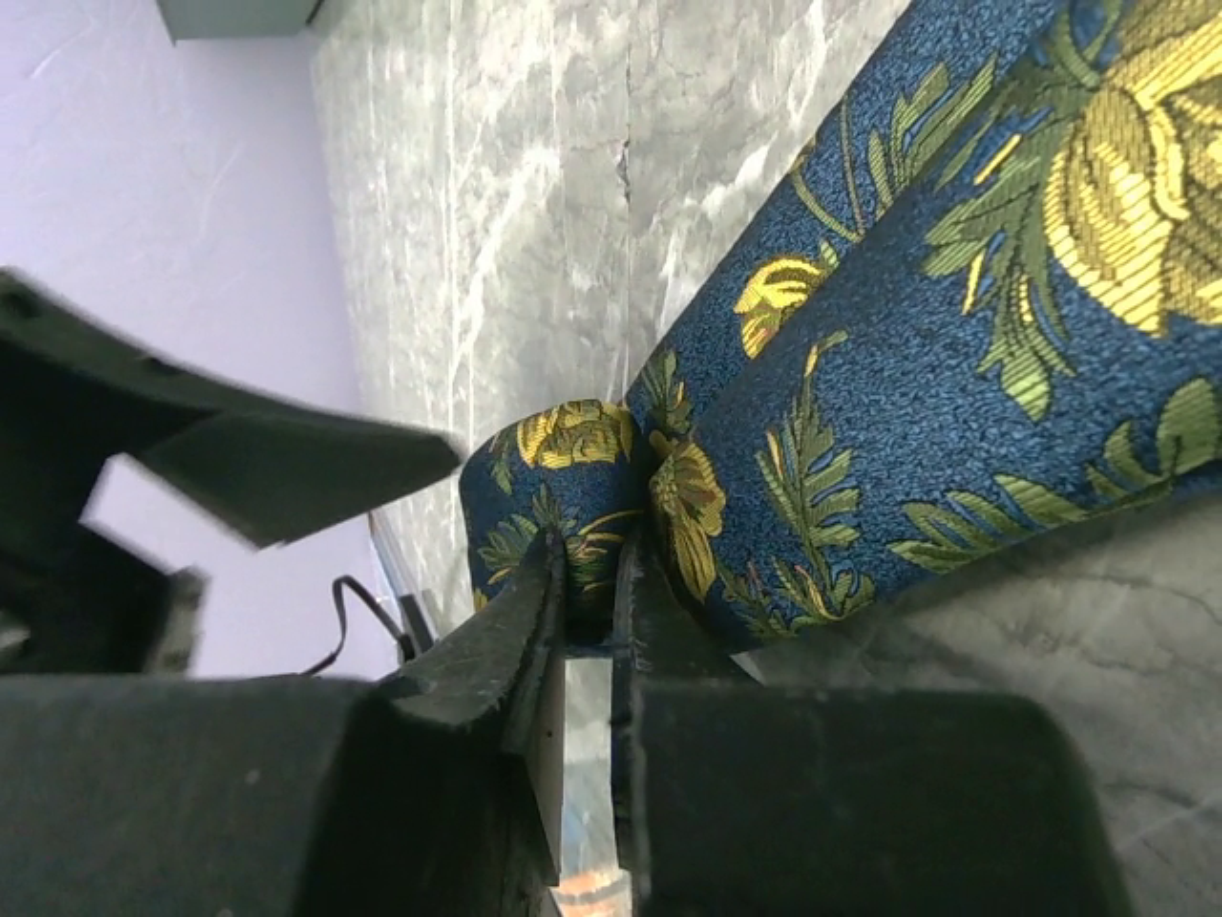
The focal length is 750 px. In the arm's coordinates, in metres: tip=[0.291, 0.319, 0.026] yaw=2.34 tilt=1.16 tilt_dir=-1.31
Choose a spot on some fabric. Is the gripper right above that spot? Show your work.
Fabric: pixel (948, 354)
Spot straight below the gripper: (676, 529)
Error right in the image: about 0.070 m
Error up in the image: about 0.056 m
Image right, in the arm's axes = (cos(yaw), sin(yaw)) = (cos(2.34), sin(2.34)) = (-0.696, 0.718)
Image up, in the arm's axes = (-sin(yaw), cos(yaw)) = (-0.718, -0.696)
Move = error right * image right + error up * image up = 0.070 * (-0.696, 0.718) + 0.056 * (-0.718, -0.696) = (-0.089, 0.011) m
Target = tip + move = (0.291, 0.319) + (-0.089, 0.011) = (0.202, 0.330) m
Distance to move = sqrt((-0.089)^2 + 0.011^2) = 0.090 m
Lined up (within 0.02 m)? 0.090 >= 0.02, so no
